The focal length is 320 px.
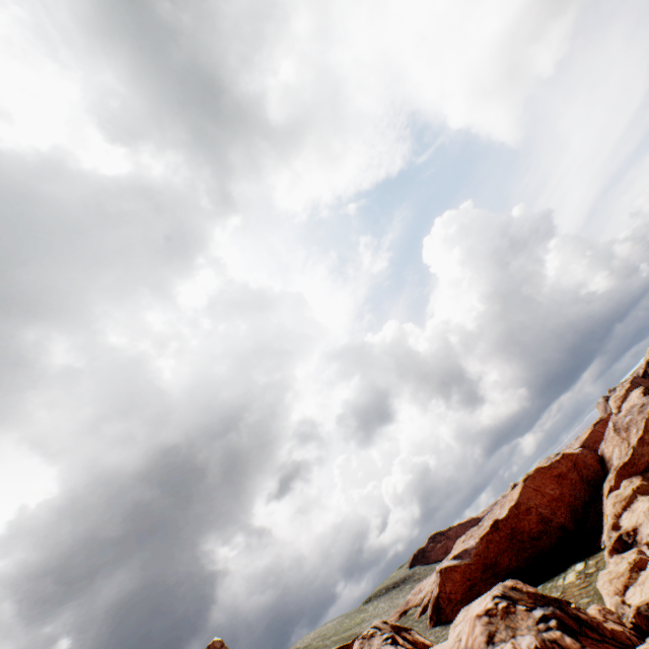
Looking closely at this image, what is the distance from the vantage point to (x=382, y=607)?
70.6 m

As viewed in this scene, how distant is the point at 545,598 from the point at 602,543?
25.3 m

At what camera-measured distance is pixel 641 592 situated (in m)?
23.9

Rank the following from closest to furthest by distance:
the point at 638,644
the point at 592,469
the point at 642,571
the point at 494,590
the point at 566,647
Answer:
the point at 566,647, the point at 638,644, the point at 494,590, the point at 642,571, the point at 592,469

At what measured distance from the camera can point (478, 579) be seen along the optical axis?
47.9 meters

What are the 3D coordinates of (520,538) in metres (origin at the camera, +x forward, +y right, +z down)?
(49.59, 29.99, 32.78)

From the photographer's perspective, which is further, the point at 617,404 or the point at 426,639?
the point at 617,404

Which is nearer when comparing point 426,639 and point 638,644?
point 638,644

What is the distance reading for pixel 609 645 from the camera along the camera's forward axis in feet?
60.4

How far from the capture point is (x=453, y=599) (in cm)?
4688

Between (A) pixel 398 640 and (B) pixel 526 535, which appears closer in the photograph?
(A) pixel 398 640

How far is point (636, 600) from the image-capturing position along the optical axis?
23641 mm

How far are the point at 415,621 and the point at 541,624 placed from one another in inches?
1767

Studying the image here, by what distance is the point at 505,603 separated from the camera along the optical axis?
2192 cm

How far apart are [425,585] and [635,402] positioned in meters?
56.6

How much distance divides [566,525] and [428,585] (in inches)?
1121

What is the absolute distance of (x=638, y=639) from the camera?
20.2 metres

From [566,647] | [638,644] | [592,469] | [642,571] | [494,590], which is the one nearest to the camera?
[566,647]

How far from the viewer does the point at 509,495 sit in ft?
188

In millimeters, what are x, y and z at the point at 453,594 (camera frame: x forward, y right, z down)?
(47062, 18751, 39194)

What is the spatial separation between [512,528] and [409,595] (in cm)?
3112

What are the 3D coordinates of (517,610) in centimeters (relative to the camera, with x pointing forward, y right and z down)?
(2102, 1251, 1855)

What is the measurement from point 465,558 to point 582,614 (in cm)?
3382
